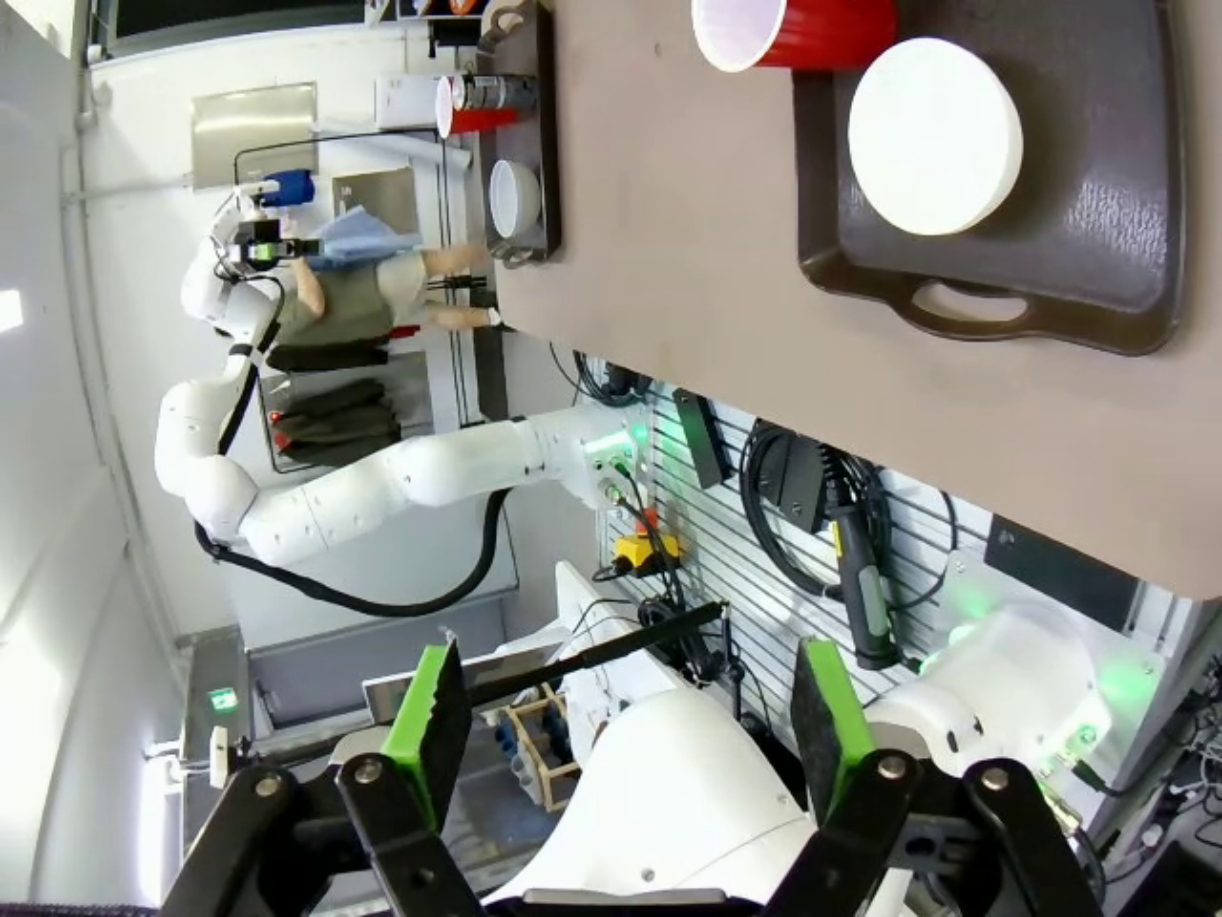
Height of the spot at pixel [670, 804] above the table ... 0.232 metres
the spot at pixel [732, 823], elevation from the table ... 0.207 metres
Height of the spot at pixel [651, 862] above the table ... 0.254 metres
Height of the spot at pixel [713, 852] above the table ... 0.225 metres
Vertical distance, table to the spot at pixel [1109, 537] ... 0.000 metres
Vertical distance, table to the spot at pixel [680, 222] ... 0.000 metres
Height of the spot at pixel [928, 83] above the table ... 0.058 metres
